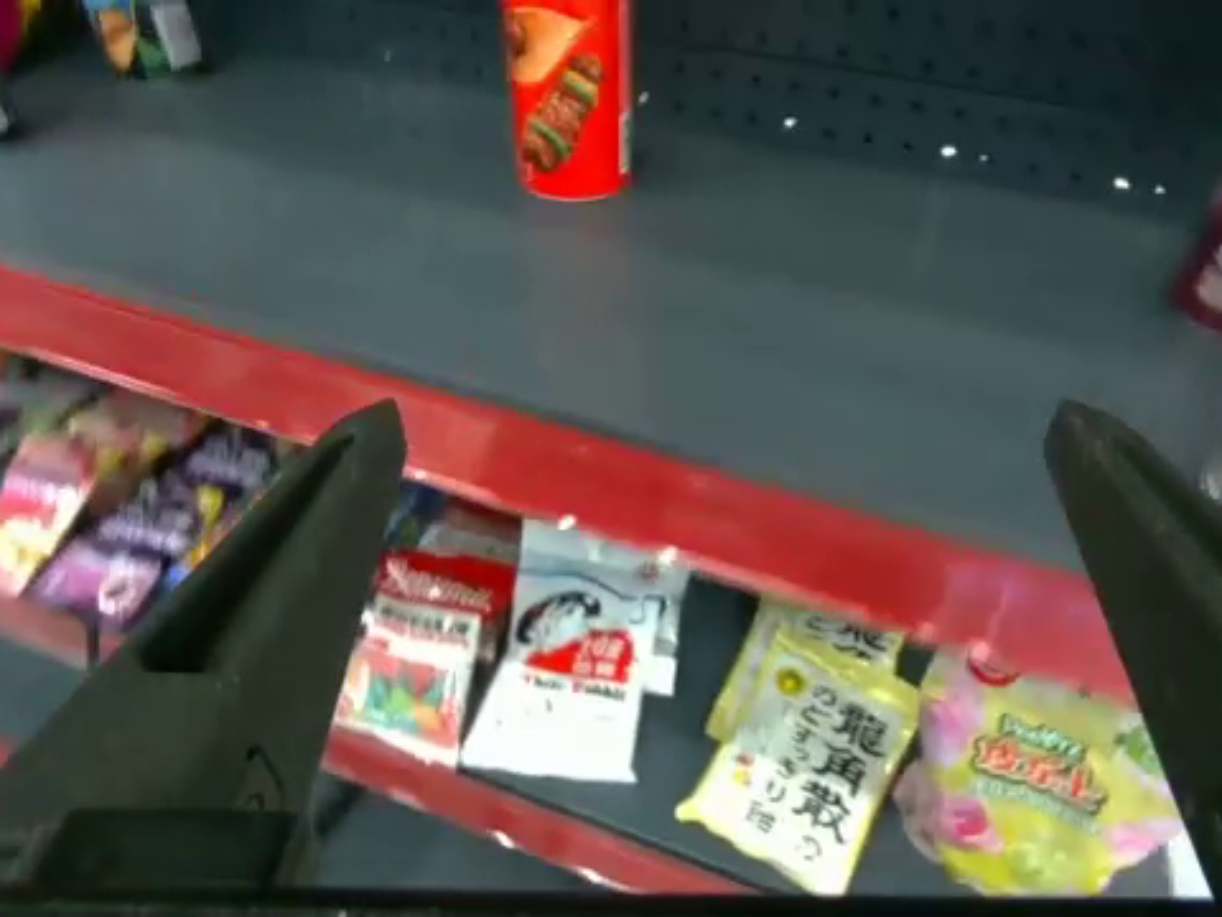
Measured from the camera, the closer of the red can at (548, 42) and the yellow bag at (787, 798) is the red can.
